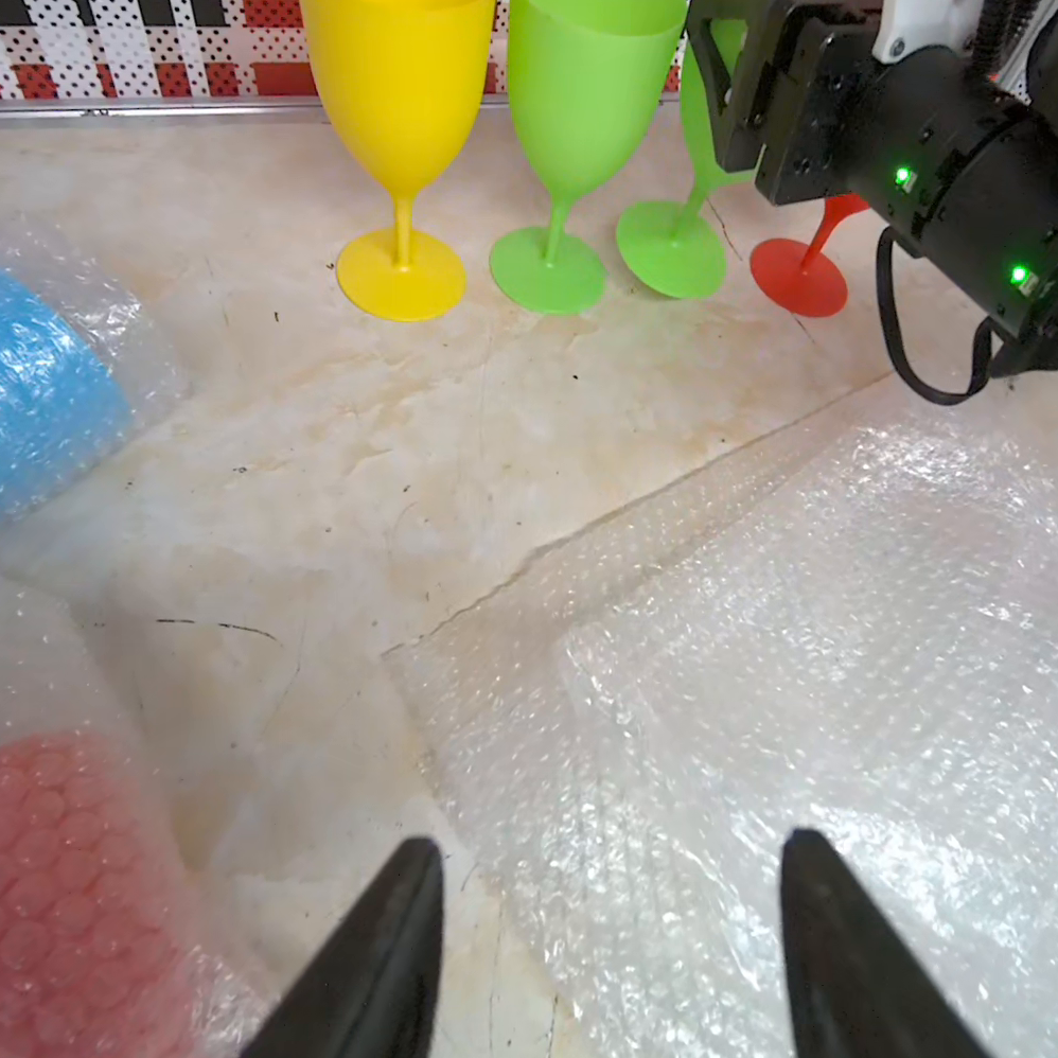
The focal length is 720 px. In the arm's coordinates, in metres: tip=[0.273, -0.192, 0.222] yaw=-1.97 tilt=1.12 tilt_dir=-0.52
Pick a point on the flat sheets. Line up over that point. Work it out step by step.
Flat sheets: pixel (900, 697)
Where the gripper would land: (475, 974)
Error right in the image ~ 0.194 m
Error up in the image ~ 0.106 m
Image right, in the arm's axes = (cos(yaw), sin(yaw)) = (cos(-1.97), sin(-1.97)) = (-0.389, -0.921)
Image up, in the arm's axes = (-sin(yaw), cos(yaw)) = (0.921, -0.389)
Move = error right * image right + error up * image up = 0.194 * (-0.389, -0.921) + 0.106 * (0.921, -0.389) = (0.022, -0.220) m
New position = tip + move = (0.273, -0.192) + (0.022, -0.220) = (0.295, -0.412) m
Distance to move = sqrt(0.022**2 + (-0.220)**2) = 0.221 m
Lined up already (within 0.02 m)? 0.221 >= 0.02, so no
